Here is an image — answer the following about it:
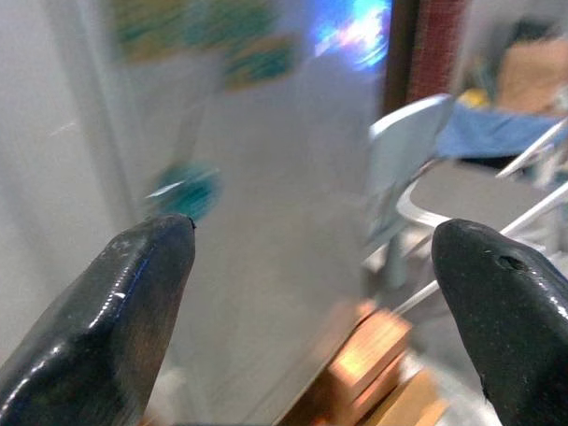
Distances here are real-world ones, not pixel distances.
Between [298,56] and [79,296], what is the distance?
1.420 feet

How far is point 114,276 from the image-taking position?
0.066 meters

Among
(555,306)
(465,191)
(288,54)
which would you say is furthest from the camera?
(465,191)

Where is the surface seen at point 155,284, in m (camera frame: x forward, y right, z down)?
(0.073, -0.025, 0.014)

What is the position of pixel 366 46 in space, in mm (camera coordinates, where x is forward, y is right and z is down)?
(562, 123, -248)

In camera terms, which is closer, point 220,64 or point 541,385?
point 541,385

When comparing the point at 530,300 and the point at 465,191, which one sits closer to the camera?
the point at 530,300

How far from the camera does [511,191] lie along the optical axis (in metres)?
0.939

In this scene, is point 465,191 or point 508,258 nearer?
point 508,258

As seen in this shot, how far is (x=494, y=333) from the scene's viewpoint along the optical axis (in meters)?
0.074

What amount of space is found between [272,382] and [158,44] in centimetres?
52.6

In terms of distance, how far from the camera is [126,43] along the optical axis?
295mm

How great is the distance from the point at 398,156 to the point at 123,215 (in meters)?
0.700

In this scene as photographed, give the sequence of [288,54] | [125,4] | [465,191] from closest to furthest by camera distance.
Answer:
1. [125,4]
2. [288,54]
3. [465,191]

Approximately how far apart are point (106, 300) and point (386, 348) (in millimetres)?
833

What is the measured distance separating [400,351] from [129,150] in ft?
2.489

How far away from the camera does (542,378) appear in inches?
2.44

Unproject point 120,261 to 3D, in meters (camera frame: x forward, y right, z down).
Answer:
(0.069, -0.030, 0.009)

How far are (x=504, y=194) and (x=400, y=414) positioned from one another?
0.574m

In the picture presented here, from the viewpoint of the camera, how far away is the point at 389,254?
3.720 feet

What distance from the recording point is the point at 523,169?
3.530ft

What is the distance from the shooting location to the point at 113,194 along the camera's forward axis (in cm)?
32.8

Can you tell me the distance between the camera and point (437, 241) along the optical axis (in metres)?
0.103
